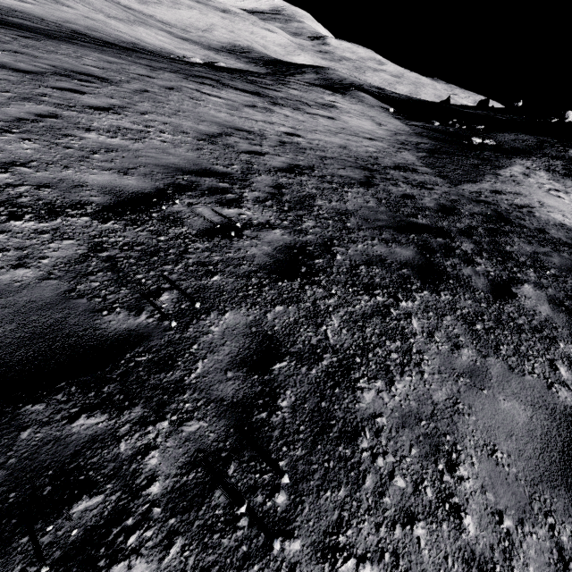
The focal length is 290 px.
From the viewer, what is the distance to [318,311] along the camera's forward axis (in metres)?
2.87

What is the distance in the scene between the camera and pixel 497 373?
2756 millimetres

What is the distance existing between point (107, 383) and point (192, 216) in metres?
2.50

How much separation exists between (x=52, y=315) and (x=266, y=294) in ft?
5.69

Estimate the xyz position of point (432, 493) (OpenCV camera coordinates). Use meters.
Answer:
(0.89, 1.26, 1.74)

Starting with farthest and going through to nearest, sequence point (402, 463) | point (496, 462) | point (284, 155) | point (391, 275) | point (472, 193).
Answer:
point (472, 193) → point (284, 155) → point (391, 275) → point (496, 462) → point (402, 463)

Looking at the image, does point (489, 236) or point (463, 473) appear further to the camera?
point (489, 236)

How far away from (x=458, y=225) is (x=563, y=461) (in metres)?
5.41

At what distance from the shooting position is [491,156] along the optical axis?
1706cm

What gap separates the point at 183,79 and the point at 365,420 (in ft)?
43.1

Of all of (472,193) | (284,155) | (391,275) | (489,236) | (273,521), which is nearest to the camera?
(273,521)

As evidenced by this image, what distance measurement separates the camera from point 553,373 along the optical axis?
2.97 meters

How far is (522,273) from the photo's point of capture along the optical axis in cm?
506

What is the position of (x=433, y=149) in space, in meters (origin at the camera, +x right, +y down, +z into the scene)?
(8.27, -7.67, 16.09)

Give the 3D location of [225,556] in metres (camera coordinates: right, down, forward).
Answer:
(-0.28, 1.24, 1.31)

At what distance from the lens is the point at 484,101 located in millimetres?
76250

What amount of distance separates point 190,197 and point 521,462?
14.8 feet

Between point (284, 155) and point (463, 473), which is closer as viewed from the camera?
point (463, 473)

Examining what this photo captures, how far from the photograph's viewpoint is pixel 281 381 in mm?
2119

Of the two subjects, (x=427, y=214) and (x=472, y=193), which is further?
(x=472, y=193)

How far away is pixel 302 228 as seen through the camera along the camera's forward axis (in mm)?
4398

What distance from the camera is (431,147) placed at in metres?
16.4

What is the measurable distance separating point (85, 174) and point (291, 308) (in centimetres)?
338
